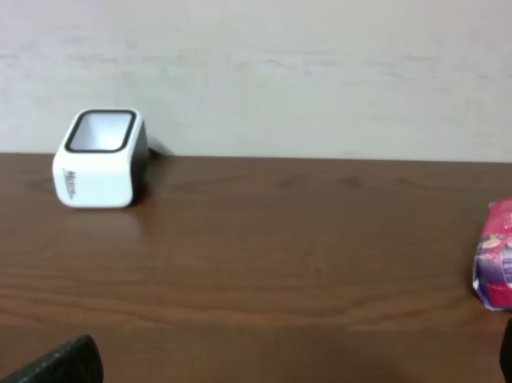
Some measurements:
Question: Does the end effector have to travel left to line up with the white barcode scanner?
Answer: Yes

Question: Suppose you drive the end effector forward by 21 cm. Would you still come up short of the white barcode scanner?
Answer: Yes

